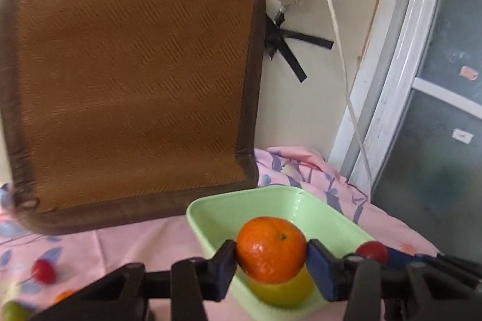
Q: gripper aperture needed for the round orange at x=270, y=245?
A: about 4 centimetres
